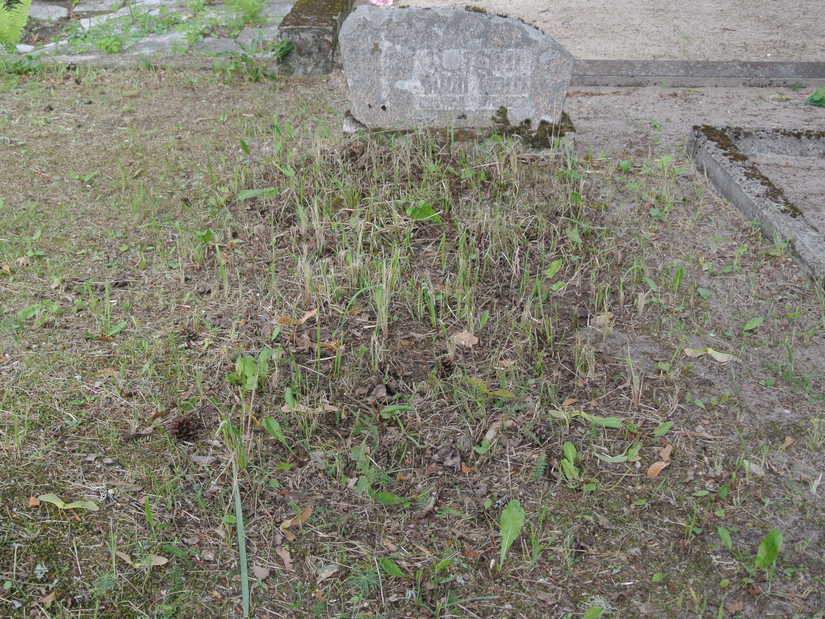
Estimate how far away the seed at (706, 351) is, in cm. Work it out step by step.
Edge pixels: (684, 349), (732, 358)
Actual size: about 10.7 cm
Apparent size = sqrt((732 - 684)^2 + (358 - 349)^2) = 49 px
Focal length: about 1020 px
Depth = focal length * actual size / apparent size = 1020 * 10.7 / 49 = 222.7 cm
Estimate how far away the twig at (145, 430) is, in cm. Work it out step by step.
Edge pixels: (126, 440), (165, 412)
Actual size: about 9.0 cm
Apparent size = sqrt((165 - 126)^2 + (440 - 412)^2) = 48 px
Depth = focal length * actual size / apparent size = 1020 * 9.0 / 48 = 191.2 cm
